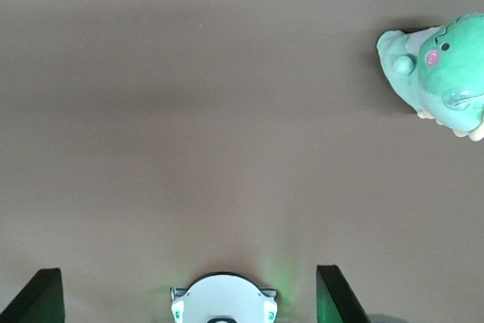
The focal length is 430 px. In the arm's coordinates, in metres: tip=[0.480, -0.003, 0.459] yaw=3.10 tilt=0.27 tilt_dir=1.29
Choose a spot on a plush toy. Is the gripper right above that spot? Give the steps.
Plush toy: pixel (458, 71)
Where the gripper would land: (228, 37)
Error right in the image ≈ 0.236 m
Error up in the image ≈ -0.001 m
Image right, in the arm's axes = (cos(yaw), sin(yaw)) = (cos(3.10), sin(3.10)) = (-0.999, 0.042)
Image up, in the arm's axes = (-sin(yaw), cos(yaw)) = (-0.042, -0.999)
Move = error right × image right + error up × image up = 0.236 × (-0.999, 0.042) + (-0.001) × (-0.042, -0.999) = (-0.236, 0.011) m
Goal = tip + move = (0.480, -0.003) + (-0.236, 0.011) = (0.244, 0.008) m
Distance to move = √((-0.236)² + 0.011²) = 0.236 m
Lined up (within 0.02 m)? 0.236 ≥ 0.02, so no
